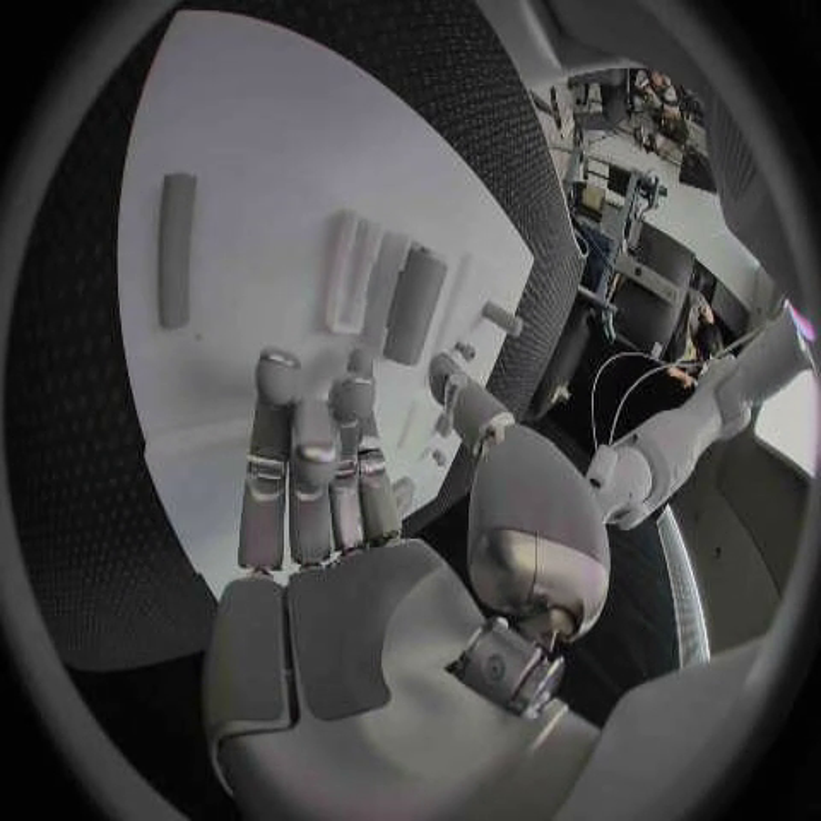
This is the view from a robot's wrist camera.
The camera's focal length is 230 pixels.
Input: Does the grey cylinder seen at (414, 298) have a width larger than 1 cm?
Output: yes
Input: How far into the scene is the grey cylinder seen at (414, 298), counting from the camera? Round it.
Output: About 13 cm.
